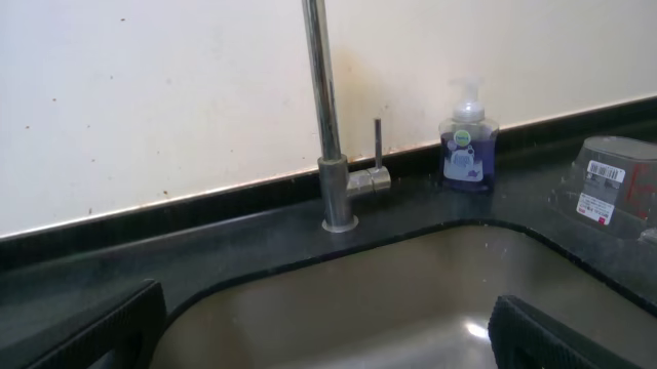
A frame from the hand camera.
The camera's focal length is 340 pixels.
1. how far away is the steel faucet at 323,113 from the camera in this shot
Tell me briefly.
That's 39.7 centimetres.
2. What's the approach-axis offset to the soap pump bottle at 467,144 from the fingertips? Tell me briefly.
Approximately 38.6 centimetres.
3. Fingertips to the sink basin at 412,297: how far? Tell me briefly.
The fingertips are 38.0 centimetres from the sink basin at 412,297.
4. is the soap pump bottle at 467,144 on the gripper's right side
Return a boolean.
True
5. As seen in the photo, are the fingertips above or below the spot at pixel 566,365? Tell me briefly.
In the photo, the fingertips are above the spot at pixel 566,365.
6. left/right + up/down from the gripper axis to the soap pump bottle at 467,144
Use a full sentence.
It's 19.3 centimetres right and 9.6 centimetres down in the gripper's frame.
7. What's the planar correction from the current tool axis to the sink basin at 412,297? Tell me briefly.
Shift 10.7 centimetres right and 26.2 centimetres down.
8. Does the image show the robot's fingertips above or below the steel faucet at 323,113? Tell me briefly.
In the image, the robot's fingertips are below the steel faucet at 323,113.
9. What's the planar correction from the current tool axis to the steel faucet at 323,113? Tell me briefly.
Shift 1.0 centimetres left and 3.4 centimetres down.
